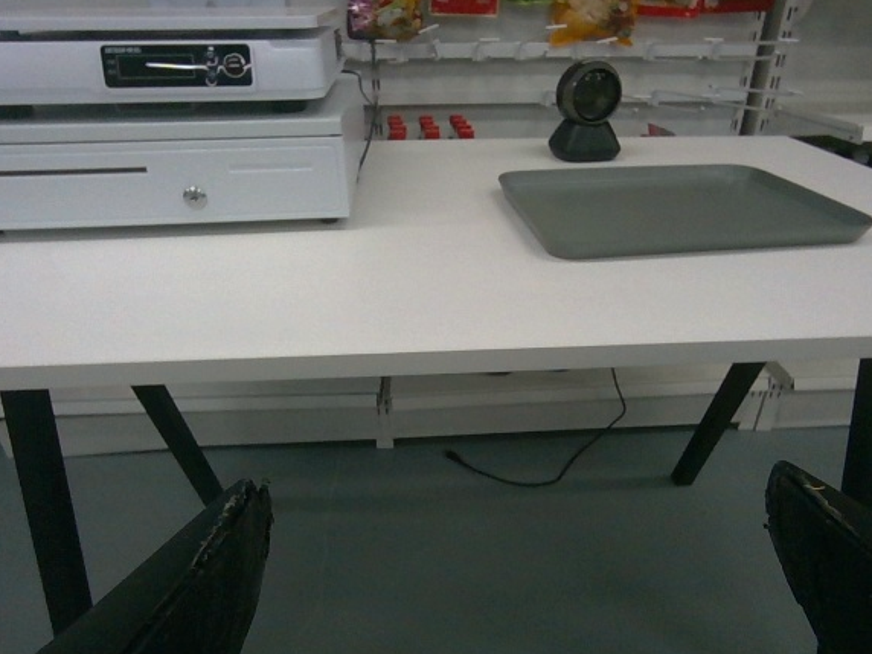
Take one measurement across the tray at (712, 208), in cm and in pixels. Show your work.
Real size ≈ 37.0 cm
Opposite edges: (520, 216), (843, 204)
Size in pixels = √((843 − 520)² + (216 − 204)²) = 323 px
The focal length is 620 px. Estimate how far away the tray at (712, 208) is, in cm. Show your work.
Depth = focal length × real size ÷ size in pixels = 620 × 37.0 ÷ 323 = 71.0 cm
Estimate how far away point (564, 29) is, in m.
1.409
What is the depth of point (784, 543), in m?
0.096
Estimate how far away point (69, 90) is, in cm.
57.5
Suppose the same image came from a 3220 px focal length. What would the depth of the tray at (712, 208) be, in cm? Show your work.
Depth = focal length × real size ÷ size in pixels = 3220 × 37.0 ÷ 323 = 368.9 cm
